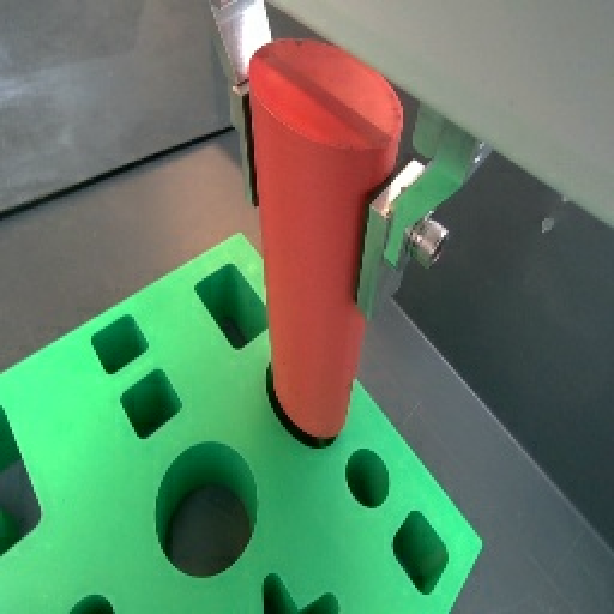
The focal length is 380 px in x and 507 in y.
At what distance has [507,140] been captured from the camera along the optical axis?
69 mm

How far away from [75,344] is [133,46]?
27.4cm

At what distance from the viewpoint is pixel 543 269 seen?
10.78 inches

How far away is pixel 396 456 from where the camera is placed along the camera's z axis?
8.97 inches

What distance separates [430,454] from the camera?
289mm

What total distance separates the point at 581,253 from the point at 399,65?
24.8 cm

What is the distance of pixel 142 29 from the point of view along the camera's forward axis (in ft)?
1.282

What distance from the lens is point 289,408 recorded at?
202mm

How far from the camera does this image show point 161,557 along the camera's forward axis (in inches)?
7.10

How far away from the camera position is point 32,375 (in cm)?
21.3

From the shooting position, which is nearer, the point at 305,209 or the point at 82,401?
the point at 305,209

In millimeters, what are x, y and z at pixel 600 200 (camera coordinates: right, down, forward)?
(51, -14, 63)

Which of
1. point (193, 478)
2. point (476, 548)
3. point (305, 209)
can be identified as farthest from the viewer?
point (193, 478)

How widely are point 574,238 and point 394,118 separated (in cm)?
21.3

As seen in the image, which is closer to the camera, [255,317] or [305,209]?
[305,209]

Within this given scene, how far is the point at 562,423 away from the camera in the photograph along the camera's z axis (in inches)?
11.15

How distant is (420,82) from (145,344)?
21.5 cm

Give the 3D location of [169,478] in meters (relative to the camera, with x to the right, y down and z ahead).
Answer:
(-0.073, 0.072, 0.207)

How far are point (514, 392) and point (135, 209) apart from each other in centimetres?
36.0

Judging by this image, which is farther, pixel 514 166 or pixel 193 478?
pixel 514 166

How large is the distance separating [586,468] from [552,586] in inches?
2.77

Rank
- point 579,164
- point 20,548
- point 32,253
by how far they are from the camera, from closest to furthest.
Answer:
1. point 579,164
2. point 20,548
3. point 32,253

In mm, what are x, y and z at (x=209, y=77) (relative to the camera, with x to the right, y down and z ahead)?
(-105, -200, 434)
